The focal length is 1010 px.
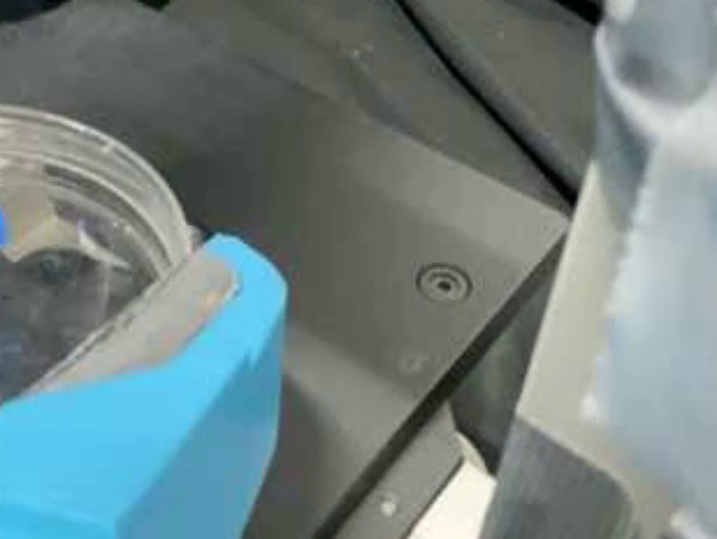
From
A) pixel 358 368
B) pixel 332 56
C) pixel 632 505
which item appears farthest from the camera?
pixel 332 56

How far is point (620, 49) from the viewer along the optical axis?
0.283 feet

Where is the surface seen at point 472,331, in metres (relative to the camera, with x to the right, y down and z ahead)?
(0.024, 0.013, 0.227)

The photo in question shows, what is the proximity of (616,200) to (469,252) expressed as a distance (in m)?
0.146

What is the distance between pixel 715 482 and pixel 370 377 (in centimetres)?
14.3

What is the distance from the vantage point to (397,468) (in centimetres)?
21.6

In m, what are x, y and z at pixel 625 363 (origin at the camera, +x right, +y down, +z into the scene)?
(0.020, 0.007, 0.084)

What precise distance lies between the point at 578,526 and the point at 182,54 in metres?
0.193

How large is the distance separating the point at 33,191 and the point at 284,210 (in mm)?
106

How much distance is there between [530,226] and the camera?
24.7cm

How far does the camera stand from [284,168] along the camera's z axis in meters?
0.259

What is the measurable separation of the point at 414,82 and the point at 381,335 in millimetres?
372

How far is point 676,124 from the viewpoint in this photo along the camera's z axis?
7.7cm

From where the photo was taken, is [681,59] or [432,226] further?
[432,226]

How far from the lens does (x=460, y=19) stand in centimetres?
59.8

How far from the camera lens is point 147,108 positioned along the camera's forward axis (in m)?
0.271

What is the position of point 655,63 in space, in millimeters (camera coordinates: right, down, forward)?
(23, -16, 81)

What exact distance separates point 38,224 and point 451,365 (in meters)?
0.102

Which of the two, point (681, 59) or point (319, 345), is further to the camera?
point (319, 345)

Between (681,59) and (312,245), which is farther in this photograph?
(312,245)

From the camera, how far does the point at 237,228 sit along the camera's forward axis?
24.6 centimetres

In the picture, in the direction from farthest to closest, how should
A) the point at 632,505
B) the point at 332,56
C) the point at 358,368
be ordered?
the point at 332,56
the point at 358,368
the point at 632,505

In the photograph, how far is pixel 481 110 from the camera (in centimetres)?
56.3
